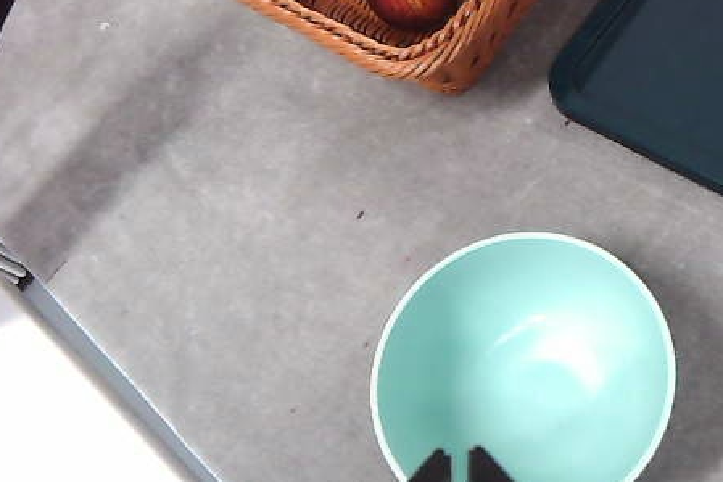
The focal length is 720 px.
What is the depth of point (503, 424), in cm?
33.0
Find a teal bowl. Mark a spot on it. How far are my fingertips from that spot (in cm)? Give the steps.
Where the fingertips would meet: at (461, 472), depth ~ 12.3 cm
Teal bowl: at (527, 349), depth ~ 34.2 cm
Forward = object depth - fingertip depth = 34.2 - 12.3 = 21.9 cm
Right of the fingertips ~ 3.3 cm
Down from the fingertips ~ -0.5 cm
Total distance = sqrt(forward**2 + right**2 + down**2) = sqrt(21.9**2 + 3.3**2 + (-0.5)**2) = 22.2 cm
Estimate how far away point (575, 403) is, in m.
0.325
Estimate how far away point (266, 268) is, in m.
0.410
